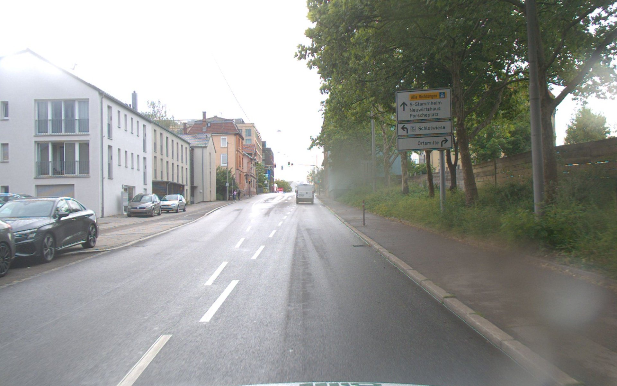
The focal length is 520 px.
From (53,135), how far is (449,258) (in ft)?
106

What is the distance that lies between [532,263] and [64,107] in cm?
3393

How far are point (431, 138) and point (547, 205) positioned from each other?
6852 mm

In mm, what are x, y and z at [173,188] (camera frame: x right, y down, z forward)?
(-14828, -201, 55066)

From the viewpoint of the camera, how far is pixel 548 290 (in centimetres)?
729

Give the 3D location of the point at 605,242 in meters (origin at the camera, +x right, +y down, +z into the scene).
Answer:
(4.76, 0.82, 8.46)

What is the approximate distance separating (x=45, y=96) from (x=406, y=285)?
33.9 m

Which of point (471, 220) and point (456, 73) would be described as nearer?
point (471, 220)

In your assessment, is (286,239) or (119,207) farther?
(119,207)

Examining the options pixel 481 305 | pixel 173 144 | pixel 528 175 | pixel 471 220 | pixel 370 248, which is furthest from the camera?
pixel 173 144

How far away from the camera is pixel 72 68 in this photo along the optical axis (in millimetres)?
40195

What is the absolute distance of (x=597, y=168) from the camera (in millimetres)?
17861

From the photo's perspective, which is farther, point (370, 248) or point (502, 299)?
point (370, 248)

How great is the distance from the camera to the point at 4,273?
9.70 metres

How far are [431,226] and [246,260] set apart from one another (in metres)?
8.73

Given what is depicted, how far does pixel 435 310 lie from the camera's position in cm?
687

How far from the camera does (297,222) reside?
2553 cm

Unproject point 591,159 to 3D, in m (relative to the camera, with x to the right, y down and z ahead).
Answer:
(9.80, -1.03, 18.27)

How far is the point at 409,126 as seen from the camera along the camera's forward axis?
62.4ft

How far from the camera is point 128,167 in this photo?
40.9 metres

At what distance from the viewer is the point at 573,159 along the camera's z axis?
63.1 ft

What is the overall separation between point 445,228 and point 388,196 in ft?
61.6

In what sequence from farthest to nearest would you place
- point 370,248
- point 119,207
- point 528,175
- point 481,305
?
1. point 119,207
2. point 528,175
3. point 370,248
4. point 481,305
